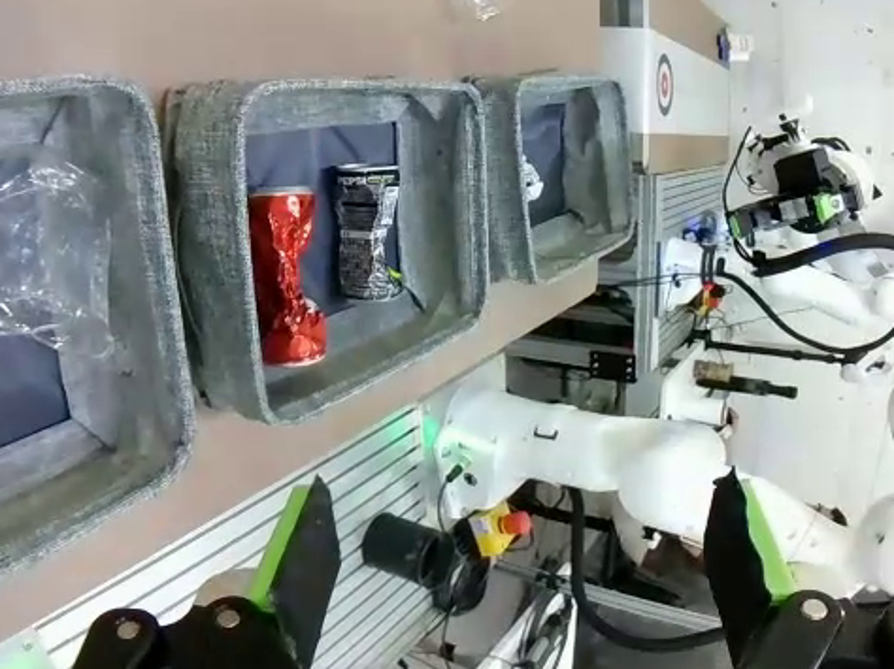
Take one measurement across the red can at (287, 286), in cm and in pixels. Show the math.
Actual size ≈ 12.1 cm
Endpoints: (279, 190), (295, 364)
Apparent size = √((295 - 279)² + (364 - 190)²) = 175 px
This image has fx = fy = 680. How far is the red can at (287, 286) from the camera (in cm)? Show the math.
Depth = focal length × actual size / apparent size = 680 × 12.1 / 175 = 47.0 cm
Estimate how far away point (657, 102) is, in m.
1.872
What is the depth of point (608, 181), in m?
0.906
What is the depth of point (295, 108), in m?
0.487
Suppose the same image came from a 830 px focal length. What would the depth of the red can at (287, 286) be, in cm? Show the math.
Depth = focal length × actual size / apparent size = 830 × 12.1 / 175 = 57.4 cm
